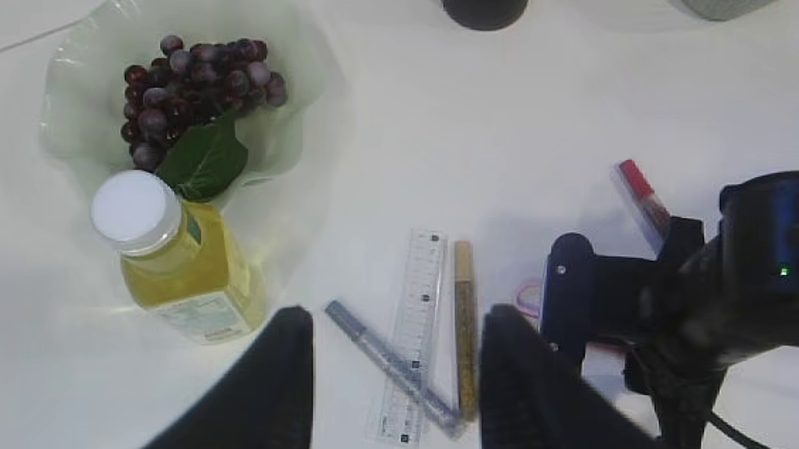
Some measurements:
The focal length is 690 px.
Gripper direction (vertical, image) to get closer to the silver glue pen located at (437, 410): down.
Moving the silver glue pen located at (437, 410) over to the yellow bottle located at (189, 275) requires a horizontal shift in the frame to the left.
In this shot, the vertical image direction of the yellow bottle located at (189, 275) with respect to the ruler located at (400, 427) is up.
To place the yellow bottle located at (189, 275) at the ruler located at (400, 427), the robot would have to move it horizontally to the right in the image.
